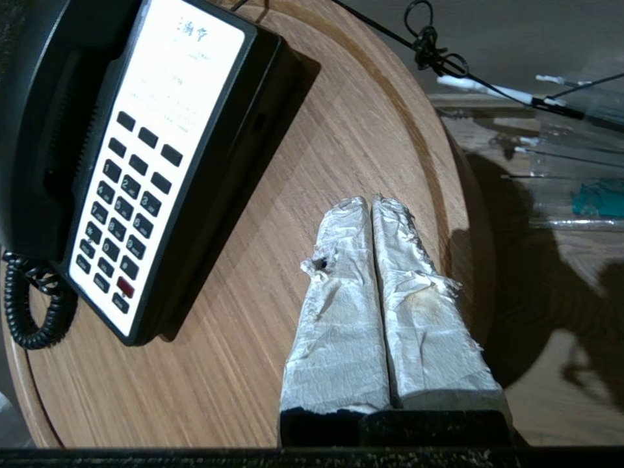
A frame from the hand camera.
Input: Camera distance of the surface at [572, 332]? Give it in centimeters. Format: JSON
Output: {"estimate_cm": 68.2}
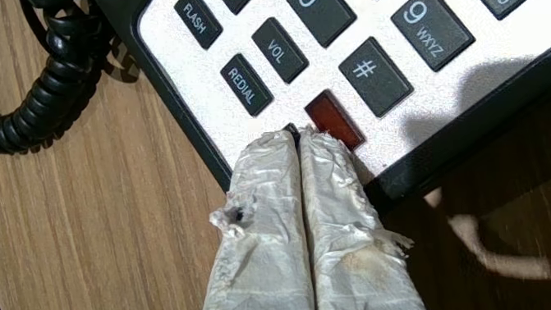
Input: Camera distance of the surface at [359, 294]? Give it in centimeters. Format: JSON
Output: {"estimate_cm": 8.2}
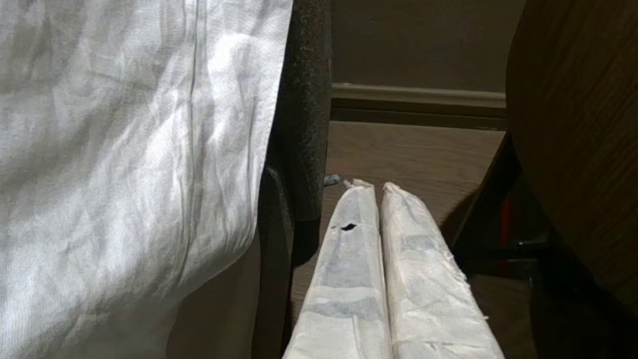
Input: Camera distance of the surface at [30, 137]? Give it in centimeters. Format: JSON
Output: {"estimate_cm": 16.1}
